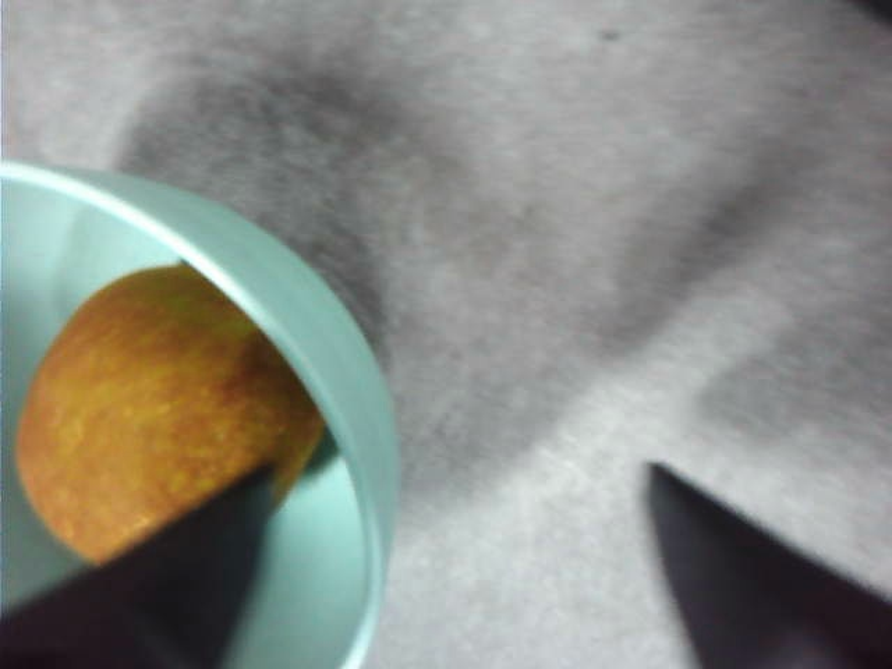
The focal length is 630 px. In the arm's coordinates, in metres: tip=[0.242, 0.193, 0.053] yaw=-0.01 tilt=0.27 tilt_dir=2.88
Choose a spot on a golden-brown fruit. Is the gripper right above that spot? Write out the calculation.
Golden-brown fruit: at (140, 418)
Spot straight below the gripper: (491, 422)
Gap right in the picture ~ -0.050 m
Gap up in the picture ~ 0.018 m
Picture right, in the arm's axes = (cos(yaw), sin(yaw)) = (cos(-0.01), sin(-0.01)) = (1.000, -0.010)
Picture up, in the arm's axes = (-sin(yaw), cos(yaw)) = (0.010, 1.000)
Move = gap right * picture right + gap up * picture up = -0.050 * (1.000, -0.010) + 0.018 * (0.010, 1.000) = (-0.050, 0.018) m
Goal = tip + move = (0.242, 0.193) + (-0.050, 0.018) = (0.192, 0.211) m
Length of the move = sqrt((-0.050)**2 + 0.018**2) = 0.053 m
Lined up (within 0.02 m)? 0.053 >= 0.02, so no
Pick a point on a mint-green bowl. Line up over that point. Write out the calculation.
Mint-green bowl: at (349, 404)
Spot straight below the gripper: (491, 422)
Gap right in the picture ~ -0.012 m
Gap up in the picture ~ 0.025 m
Picture right, in the arm's axes = (cos(yaw), sin(yaw)) = (cos(-0.01), sin(-0.01)) = (1.000, -0.010)
Picture up, in the arm's axes = (-sin(yaw), cos(yaw)) = (0.010, 1.000)
Move = gap right * picture right + gap up * picture up = -0.012 * (1.000, -0.010) + 0.025 * (0.010, 1.000) = (-0.012, 0.025) m
Goal = tip + move = (0.242, 0.193) + (-0.012, 0.025) = (0.230, 0.218) m
Length of the move = sqrt((-0.012)**2 + 0.025**2) = 0.028 m
Lined up before the move (within 0.02 m)? 0.028 >= 0.02, so no
